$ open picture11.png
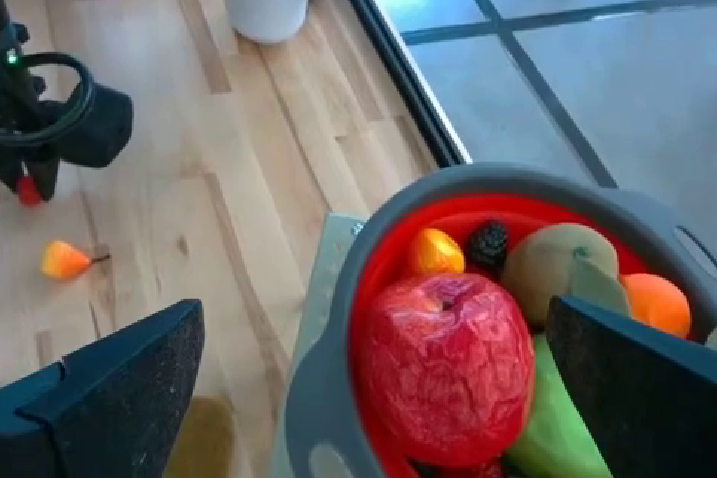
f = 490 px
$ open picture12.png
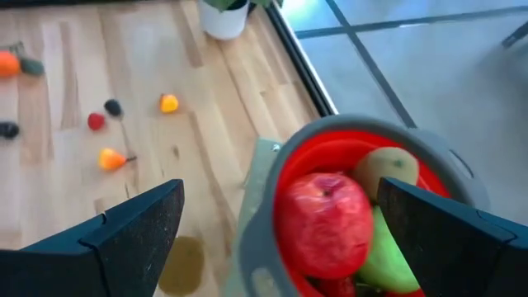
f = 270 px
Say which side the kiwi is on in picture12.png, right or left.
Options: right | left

right

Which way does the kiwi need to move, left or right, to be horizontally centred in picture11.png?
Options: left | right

left

